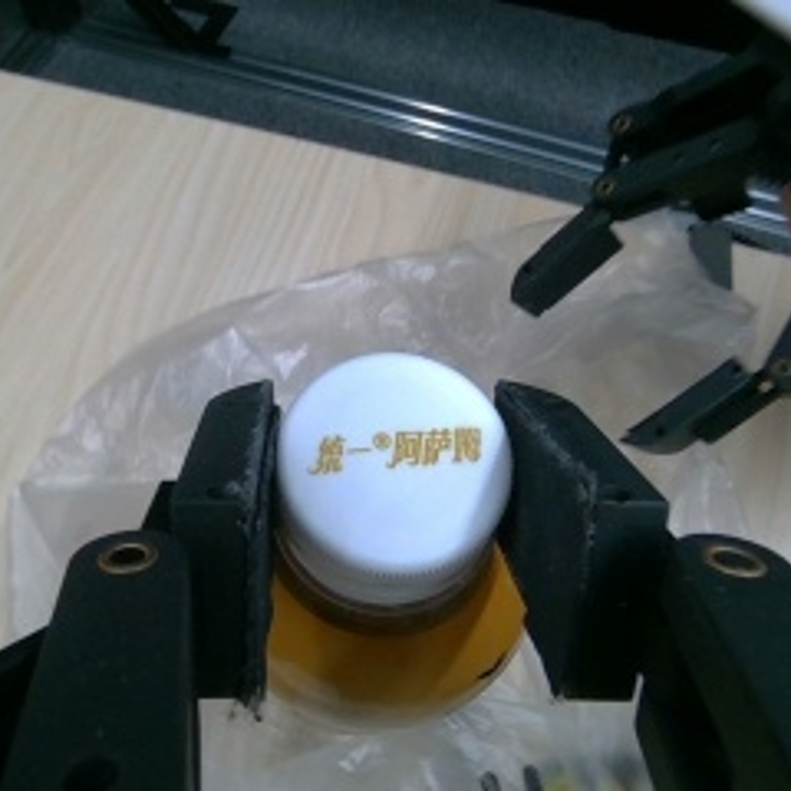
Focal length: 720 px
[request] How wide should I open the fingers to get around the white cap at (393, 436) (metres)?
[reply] About 0.028 metres
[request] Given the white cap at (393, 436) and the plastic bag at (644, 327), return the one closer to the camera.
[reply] The white cap
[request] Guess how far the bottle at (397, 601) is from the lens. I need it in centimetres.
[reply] About 8.6 centimetres
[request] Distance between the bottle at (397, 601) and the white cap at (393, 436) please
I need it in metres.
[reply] About 0.020 metres
